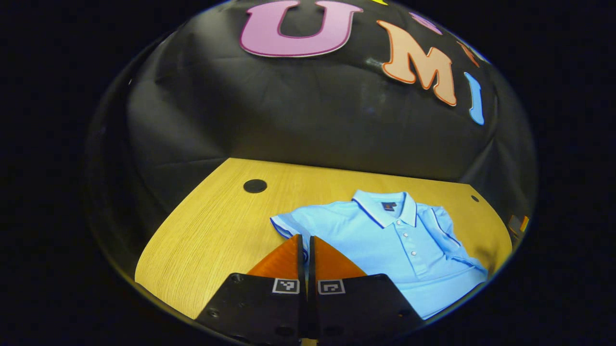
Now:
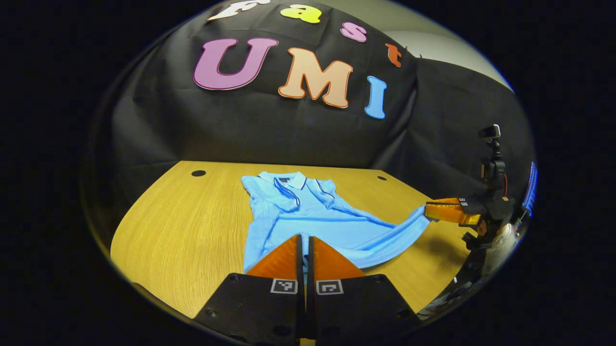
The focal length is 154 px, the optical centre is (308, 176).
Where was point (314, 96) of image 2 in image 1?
[425, 84]
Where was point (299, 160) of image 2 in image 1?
[396, 168]
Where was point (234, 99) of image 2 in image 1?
[312, 72]
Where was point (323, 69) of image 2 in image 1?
[426, 53]
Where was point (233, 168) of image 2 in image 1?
[312, 179]
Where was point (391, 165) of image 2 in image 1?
[475, 180]
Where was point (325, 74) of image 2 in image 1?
[429, 59]
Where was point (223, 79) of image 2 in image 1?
[291, 43]
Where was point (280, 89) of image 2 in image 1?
[384, 66]
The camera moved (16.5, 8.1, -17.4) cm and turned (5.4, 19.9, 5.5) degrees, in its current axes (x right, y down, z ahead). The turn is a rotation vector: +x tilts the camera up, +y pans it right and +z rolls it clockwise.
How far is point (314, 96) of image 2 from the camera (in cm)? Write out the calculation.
Same point in image 1: (425, 84)
Lens distortion: too large to triangulate
Depth ≈ 55.9 cm
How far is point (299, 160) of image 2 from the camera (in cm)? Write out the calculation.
Same point in image 1: (396, 168)
Lens distortion: too large to triangulate
Depth ≈ 68.3 cm
